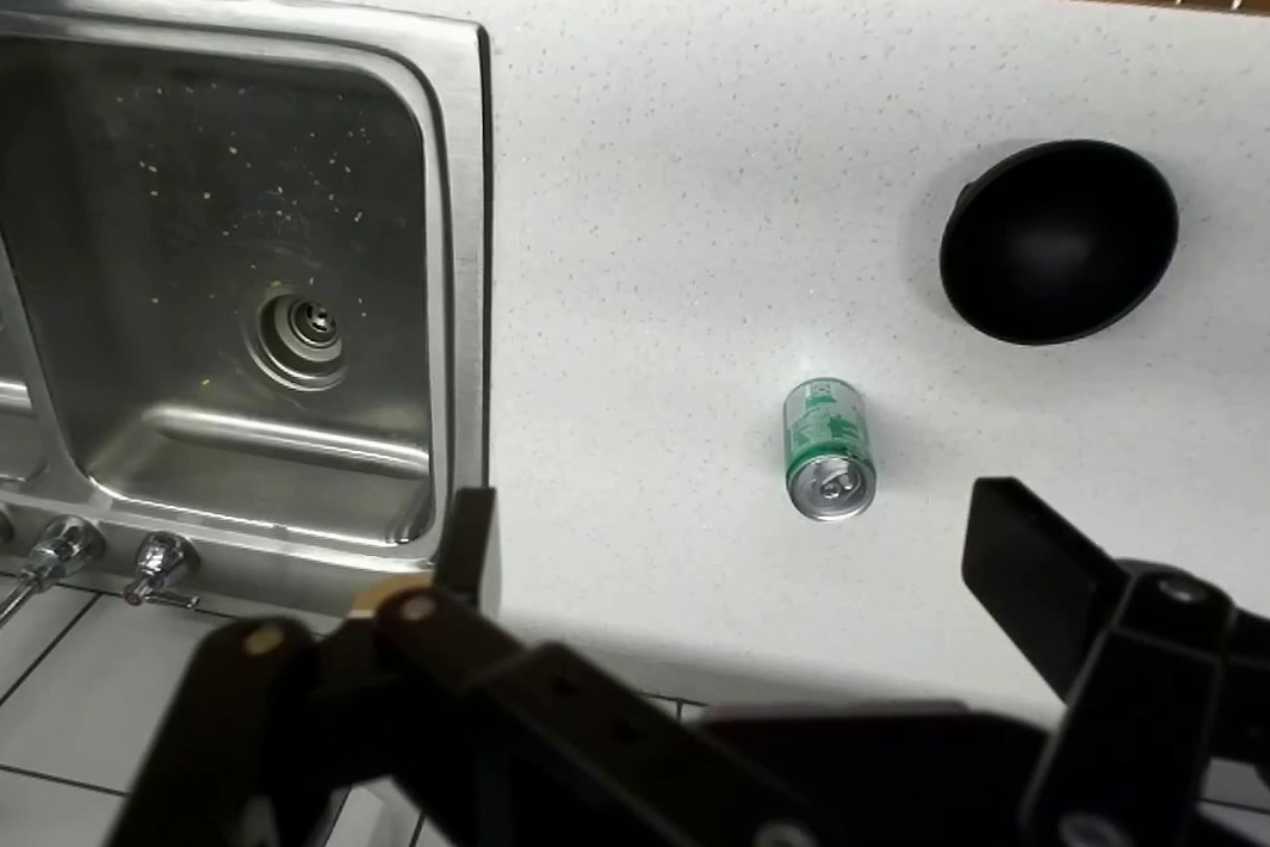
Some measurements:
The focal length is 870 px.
Prompt: Edge to edge, how wide is the can? Roughly is fine.
Response: 5cm

Prompt: Could you work out the distance between the round black bowl at pixel x=1063, y=224 and the can at pixel x=829, y=461? Roughly is fine.
Response: 20cm

